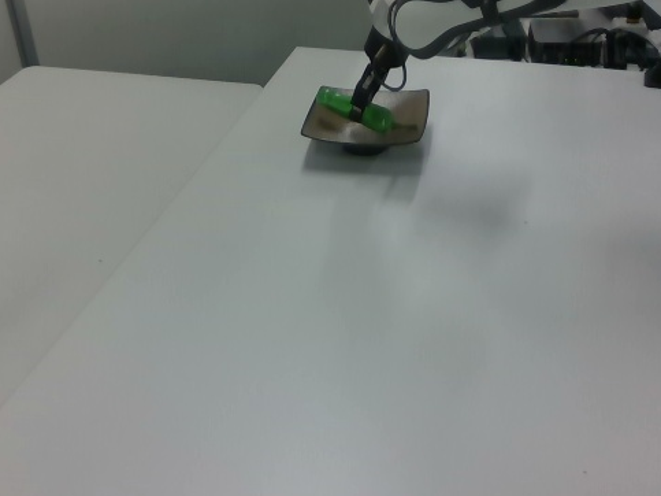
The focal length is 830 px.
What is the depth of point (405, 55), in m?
1.364
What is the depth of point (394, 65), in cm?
137.0
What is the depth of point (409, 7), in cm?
116.8
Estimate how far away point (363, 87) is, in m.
1.378
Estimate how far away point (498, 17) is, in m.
1.099
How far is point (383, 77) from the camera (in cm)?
140.3
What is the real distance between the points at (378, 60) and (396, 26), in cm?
17.0
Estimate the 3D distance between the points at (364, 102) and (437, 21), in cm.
27.3
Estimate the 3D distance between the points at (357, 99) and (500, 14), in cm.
35.9
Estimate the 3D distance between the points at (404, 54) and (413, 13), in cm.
19.4
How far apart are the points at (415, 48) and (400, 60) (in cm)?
17.8
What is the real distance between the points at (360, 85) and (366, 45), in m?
0.066
